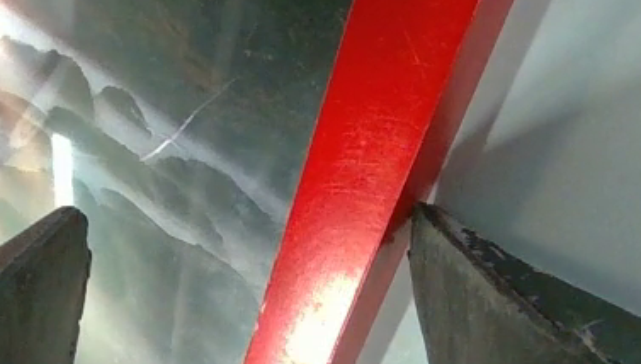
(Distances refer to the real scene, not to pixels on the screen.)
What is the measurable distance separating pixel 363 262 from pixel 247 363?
0.053m

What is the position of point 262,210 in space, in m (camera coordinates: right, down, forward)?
(-0.014, 0.006, 0.168)

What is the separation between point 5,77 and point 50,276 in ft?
0.392

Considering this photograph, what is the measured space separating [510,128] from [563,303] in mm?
41

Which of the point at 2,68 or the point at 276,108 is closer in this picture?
the point at 276,108

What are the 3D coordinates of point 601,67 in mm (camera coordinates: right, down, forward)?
(43, -18, 117)

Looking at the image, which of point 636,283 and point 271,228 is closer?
point 636,283

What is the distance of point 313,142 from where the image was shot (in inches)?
5.50

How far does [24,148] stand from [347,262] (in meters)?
0.126

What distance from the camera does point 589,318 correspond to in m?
0.092

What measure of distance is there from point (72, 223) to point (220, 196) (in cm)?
5.0

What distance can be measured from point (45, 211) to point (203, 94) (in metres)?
0.095

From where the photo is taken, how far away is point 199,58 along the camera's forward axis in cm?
16.0

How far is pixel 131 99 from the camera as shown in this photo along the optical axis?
180 mm

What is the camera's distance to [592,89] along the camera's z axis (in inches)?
4.67

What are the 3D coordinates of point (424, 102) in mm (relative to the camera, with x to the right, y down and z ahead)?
(17, -13, 122)

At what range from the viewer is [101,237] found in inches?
8.44

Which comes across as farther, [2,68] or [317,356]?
[2,68]

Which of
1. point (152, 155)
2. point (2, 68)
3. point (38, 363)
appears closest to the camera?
point (38, 363)

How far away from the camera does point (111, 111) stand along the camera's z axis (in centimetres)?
18.7

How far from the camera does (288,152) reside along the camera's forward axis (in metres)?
0.156

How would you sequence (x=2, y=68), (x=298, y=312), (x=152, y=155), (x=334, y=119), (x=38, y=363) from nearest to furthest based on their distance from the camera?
(x=38, y=363)
(x=334, y=119)
(x=298, y=312)
(x=152, y=155)
(x=2, y=68)

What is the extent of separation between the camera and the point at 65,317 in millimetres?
126
